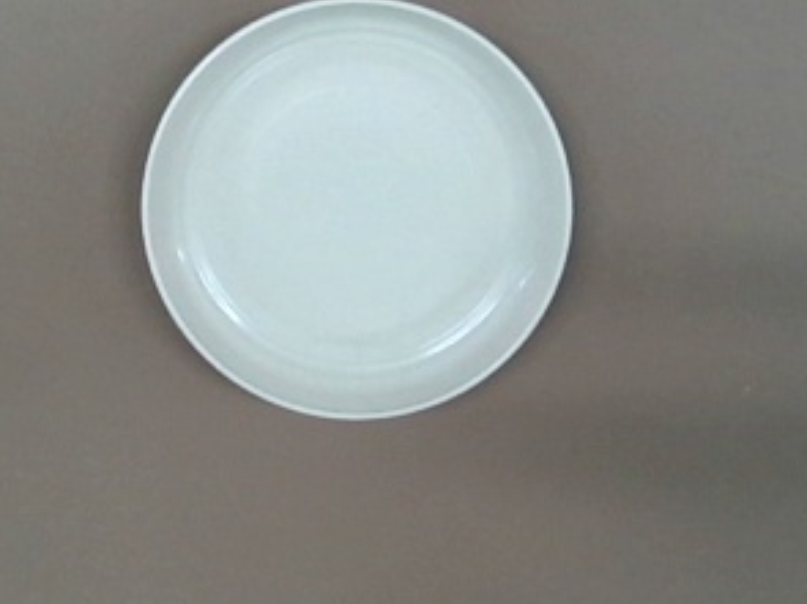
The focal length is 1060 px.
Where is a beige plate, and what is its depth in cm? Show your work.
Position in the image: (354, 211)
Endpoints: (140, 209), (573, 209)
Apparent size = 573 - 140 = 433 px
Physical size ≈ 19.9 cm
Distance from the camera = focal length * physical size / apparent size = 1060 * 19.9 / 433 = 48.7 cm
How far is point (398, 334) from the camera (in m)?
0.523
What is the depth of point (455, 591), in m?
0.558
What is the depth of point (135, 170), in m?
0.511
